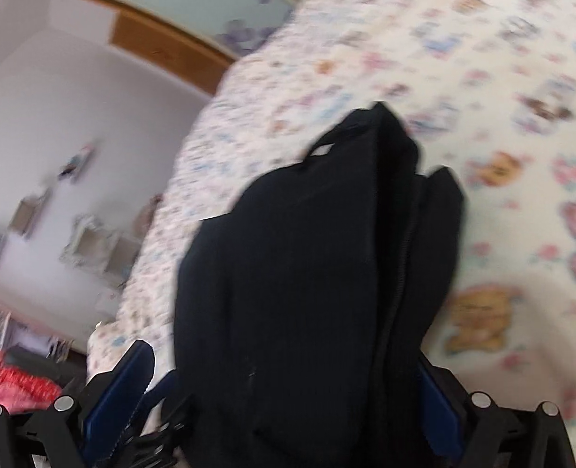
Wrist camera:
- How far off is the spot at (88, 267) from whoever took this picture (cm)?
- 183.8 cm
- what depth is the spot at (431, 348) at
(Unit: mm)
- 104 mm
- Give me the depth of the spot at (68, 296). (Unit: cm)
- 181.4 cm
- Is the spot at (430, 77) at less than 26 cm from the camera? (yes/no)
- yes
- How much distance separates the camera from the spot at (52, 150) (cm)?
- 193.1 cm
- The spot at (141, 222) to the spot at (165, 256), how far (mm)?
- 1867 mm
